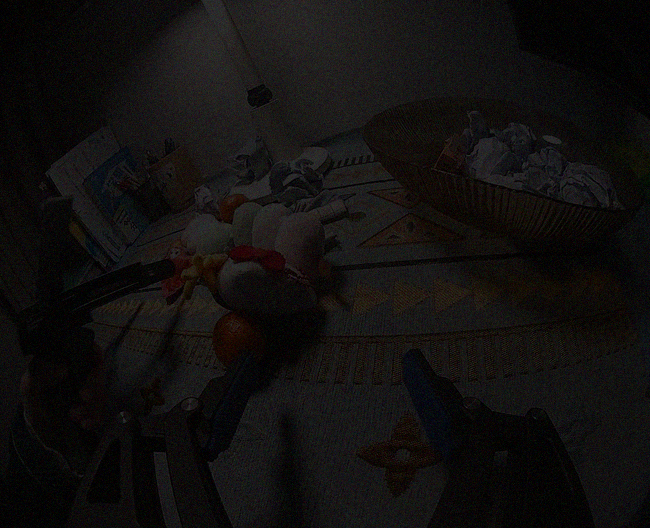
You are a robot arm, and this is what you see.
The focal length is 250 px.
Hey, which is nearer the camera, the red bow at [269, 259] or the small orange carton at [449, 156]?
red bow
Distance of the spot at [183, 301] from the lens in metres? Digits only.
0.234
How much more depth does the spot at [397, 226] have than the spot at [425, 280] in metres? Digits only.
0.043
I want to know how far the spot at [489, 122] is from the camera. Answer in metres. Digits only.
0.218
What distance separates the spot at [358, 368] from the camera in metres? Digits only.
0.137
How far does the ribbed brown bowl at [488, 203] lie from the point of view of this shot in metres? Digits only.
0.104
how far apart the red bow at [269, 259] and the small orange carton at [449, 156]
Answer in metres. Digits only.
0.168
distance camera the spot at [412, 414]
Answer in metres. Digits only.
0.111
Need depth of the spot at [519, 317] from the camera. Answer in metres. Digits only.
0.120
